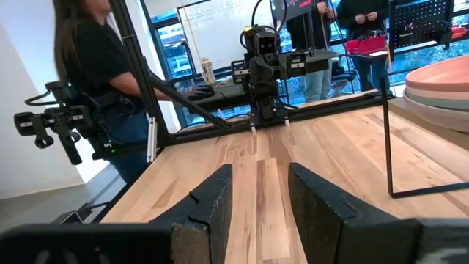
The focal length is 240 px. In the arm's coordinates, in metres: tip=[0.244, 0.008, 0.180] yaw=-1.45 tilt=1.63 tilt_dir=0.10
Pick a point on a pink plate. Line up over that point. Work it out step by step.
Pink plate: at (443, 76)
Where the gripper would land: below the image
Error right in the image: about 0.233 m
Error up in the image: about 0.184 m
Image right, in the arm's axes = (cos(yaw), sin(yaw)) = (cos(-1.45), sin(-1.45)) = (0.121, -0.993)
Image up, in the arm's axes = (-sin(yaw), cos(yaw)) = (0.993, 0.121)
Move = error right * image right + error up * image up = 0.233 * (0.121, -0.993) + 0.184 * (0.993, 0.121) = (0.211, -0.209) m
Target = tip + move = (0.244, 0.008) + (0.211, -0.209) = (0.455, -0.201) m
Distance to move = sqrt(0.211^2 + (-0.209)^2) = 0.297 m
Lined up to begin with (within 0.02 m)? 0.297 >= 0.02, so no
